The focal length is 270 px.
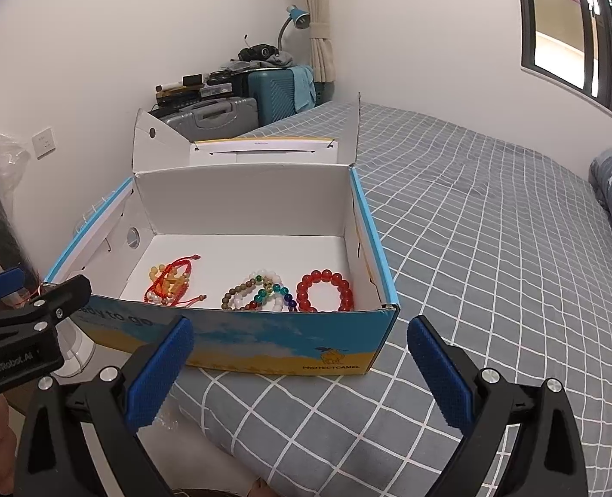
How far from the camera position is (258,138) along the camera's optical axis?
55.6cm

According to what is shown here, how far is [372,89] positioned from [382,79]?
0.279 ft

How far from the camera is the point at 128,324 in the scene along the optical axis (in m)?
0.193

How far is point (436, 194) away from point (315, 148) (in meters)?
0.304

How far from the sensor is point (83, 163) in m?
0.713

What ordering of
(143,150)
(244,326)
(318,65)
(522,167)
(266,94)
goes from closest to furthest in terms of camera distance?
1. (244,326)
2. (143,150)
3. (522,167)
4. (266,94)
5. (318,65)

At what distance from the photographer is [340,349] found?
0.203m

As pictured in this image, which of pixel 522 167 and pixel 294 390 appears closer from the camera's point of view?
pixel 294 390

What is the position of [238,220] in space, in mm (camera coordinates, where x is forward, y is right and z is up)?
(395, -102, 43)

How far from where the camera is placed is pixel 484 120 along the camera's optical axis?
89.2 cm

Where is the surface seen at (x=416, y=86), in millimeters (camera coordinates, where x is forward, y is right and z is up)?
(1009, 526, 768)

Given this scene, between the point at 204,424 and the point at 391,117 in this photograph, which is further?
the point at 391,117

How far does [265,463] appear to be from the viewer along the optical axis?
17.7cm

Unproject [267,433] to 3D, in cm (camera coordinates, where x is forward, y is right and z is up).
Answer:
(19.5, -3.4, -16.7)

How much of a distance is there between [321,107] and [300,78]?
18.1cm

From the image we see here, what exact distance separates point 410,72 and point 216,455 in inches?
65.08

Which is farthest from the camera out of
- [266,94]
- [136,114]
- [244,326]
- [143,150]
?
[266,94]

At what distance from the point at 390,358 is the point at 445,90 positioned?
1217mm

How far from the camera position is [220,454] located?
535mm

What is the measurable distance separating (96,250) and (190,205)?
161 mm

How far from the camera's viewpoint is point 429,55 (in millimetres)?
880

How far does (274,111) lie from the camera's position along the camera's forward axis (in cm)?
107.0

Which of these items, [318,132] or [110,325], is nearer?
[110,325]
